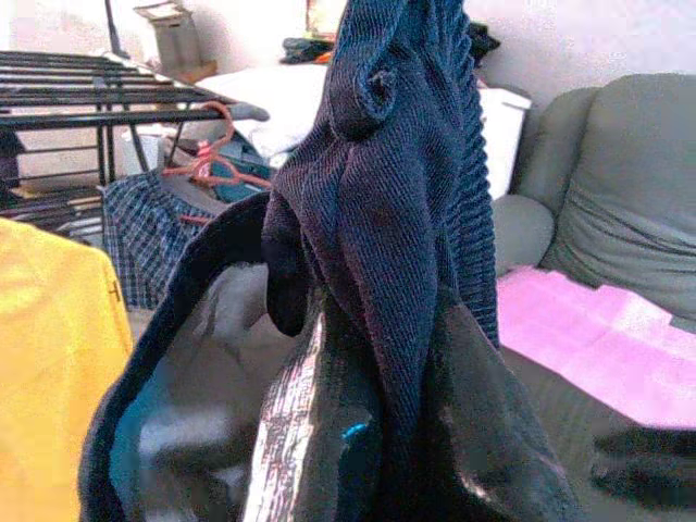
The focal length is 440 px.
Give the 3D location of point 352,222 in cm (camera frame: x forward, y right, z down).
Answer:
(6.6, 0.0, -0.6)

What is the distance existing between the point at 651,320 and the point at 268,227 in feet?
3.436

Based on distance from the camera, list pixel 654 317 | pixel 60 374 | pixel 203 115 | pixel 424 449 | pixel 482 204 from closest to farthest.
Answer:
pixel 424 449, pixel 482 204, pixel 60 374, pixel 203 115, pixel 654 317

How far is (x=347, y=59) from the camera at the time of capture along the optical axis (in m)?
0.074

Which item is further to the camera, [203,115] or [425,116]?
[203,115]

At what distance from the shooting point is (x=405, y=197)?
66 millimetres

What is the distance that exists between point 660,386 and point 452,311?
85.6 cm

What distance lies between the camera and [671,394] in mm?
714

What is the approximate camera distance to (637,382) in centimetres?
73.6

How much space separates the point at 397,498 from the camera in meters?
0.060

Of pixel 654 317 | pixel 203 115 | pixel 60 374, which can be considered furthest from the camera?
pixel 654 317

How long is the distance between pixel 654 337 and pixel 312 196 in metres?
1.023

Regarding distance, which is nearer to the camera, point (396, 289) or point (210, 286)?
point (396, 289)

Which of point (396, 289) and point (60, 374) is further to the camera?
point (60, 374)

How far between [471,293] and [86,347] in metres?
0.468

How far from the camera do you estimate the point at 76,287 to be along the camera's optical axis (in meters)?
0.446

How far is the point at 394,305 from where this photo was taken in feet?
0.203

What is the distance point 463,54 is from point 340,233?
0.222ft

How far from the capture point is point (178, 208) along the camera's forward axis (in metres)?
0.728

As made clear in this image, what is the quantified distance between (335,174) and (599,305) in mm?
1050

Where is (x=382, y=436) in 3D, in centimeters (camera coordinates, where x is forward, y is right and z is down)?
(6.0, 0.4, 2.4)

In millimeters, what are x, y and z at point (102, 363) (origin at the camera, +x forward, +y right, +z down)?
(468, -268, 112)

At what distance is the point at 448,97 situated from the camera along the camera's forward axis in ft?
0.273
